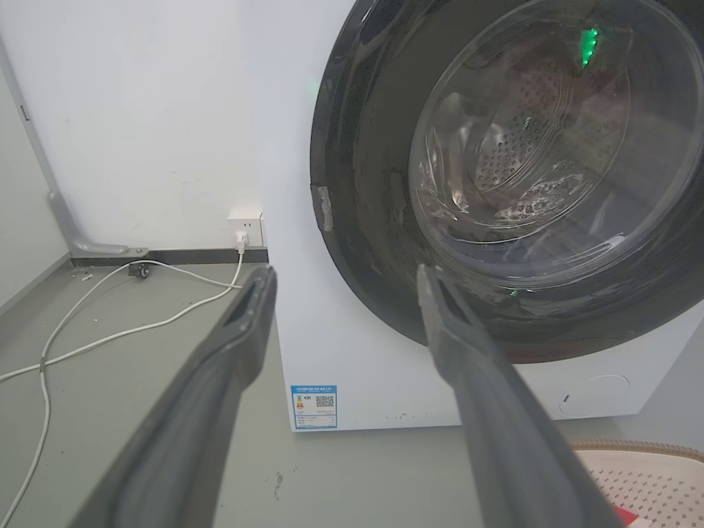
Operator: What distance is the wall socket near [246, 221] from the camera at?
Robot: About 1073 millimetres from the camera.
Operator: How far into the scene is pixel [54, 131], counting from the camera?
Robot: That's 905 millimetres.
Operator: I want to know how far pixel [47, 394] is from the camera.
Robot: Roughly 735 millimetres from the viewpoint.
